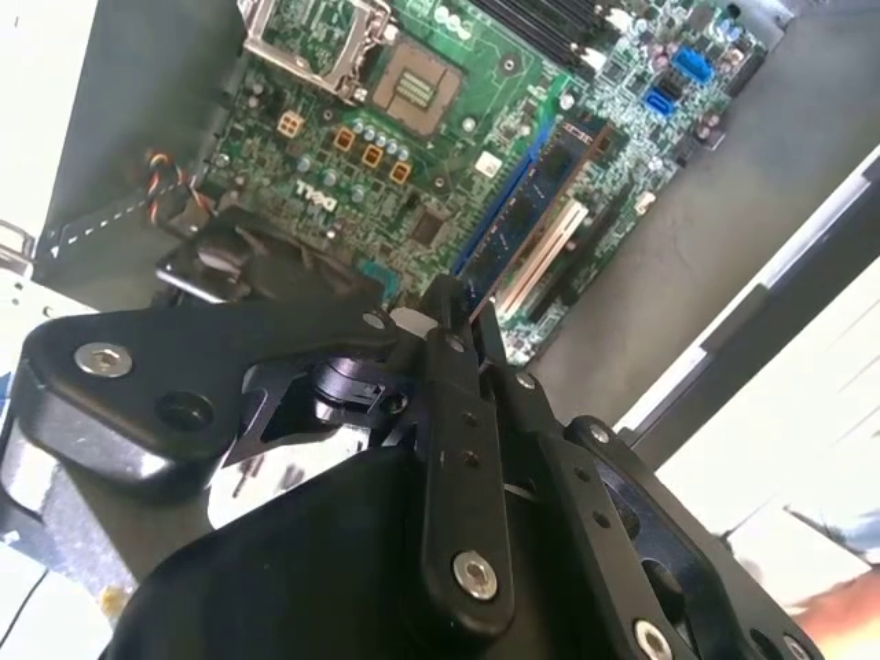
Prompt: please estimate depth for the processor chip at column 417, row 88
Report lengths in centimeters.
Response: about 30.7 cm

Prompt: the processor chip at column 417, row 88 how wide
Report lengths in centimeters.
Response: about 4.0 cm

